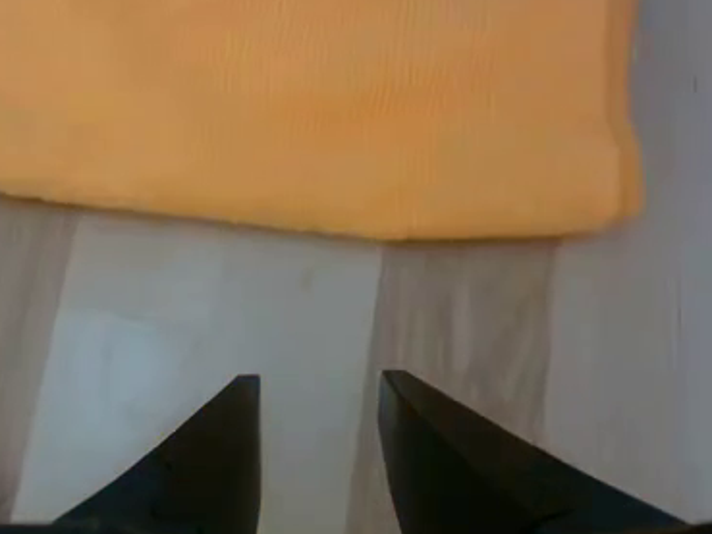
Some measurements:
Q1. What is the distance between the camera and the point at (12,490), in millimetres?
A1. 153 millimetres

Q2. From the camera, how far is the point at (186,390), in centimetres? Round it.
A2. 16 centimetres

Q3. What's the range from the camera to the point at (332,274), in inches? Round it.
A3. 7 inches

